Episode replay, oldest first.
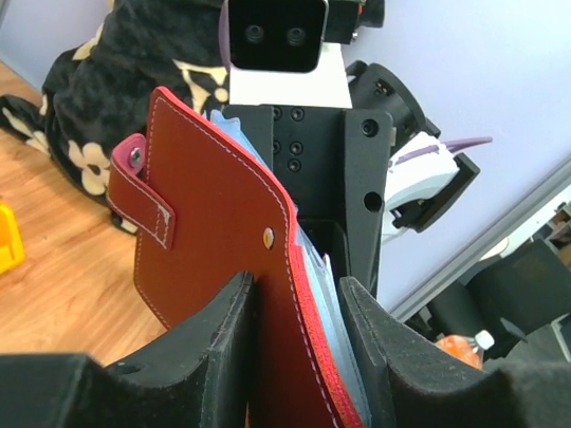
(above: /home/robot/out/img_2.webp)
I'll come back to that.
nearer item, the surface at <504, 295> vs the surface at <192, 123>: surface at <192, 123>
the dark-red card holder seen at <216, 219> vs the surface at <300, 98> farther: surface at <300, 98>
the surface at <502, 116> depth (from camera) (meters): 0.766
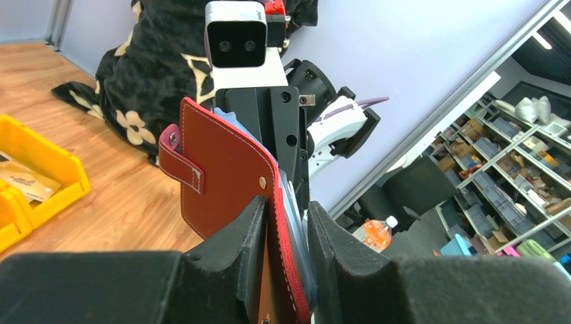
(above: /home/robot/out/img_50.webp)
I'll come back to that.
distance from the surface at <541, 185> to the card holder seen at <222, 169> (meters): 5.264
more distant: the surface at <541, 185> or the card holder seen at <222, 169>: surface at <541, 185>
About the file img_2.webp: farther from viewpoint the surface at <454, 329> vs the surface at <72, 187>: surface at <454, 329>
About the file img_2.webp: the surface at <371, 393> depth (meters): 0.073
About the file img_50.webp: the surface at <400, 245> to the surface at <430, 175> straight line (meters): 1.061
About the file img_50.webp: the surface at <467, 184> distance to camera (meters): 4.950
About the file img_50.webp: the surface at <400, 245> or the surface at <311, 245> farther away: surface at <400, 245>
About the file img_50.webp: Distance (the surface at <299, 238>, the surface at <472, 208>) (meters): 5.407
